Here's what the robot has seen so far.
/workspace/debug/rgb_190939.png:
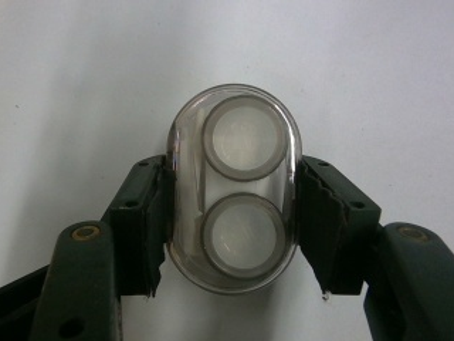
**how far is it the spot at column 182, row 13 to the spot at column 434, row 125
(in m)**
0.111 metres.

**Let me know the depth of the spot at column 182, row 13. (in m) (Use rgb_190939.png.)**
0.130 metres.

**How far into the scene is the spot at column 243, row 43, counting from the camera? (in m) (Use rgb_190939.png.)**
0.129 metres.

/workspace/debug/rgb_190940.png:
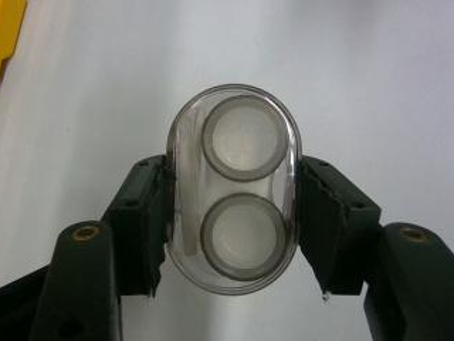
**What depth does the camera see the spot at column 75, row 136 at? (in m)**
0.208 metres.

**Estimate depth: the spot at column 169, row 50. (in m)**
0.223 metres.

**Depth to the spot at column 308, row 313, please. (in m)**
0.187 metres.

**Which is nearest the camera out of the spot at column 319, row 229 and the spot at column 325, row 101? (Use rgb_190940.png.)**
The spot at column 319, row 229.

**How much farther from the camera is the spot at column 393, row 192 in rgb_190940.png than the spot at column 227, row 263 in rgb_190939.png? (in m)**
0.120 metres.

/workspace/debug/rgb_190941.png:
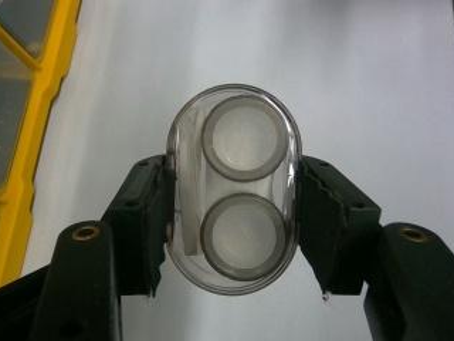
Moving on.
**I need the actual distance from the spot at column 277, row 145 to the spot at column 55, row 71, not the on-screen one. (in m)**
0.266 metres.

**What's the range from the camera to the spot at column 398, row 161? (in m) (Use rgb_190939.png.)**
0.124 metres.

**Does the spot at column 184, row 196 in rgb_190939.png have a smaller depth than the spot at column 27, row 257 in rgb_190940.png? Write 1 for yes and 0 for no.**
1

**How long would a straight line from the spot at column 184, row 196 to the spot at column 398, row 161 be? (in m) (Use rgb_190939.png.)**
0.087 metres.

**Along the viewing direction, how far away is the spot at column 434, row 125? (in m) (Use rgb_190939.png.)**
0.126 metres.

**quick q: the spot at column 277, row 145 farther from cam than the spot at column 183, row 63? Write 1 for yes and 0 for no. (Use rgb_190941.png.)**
0

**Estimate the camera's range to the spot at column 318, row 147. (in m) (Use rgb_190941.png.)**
0.271 metres.

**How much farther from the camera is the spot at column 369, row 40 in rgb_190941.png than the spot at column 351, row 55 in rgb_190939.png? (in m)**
0.169 metres.

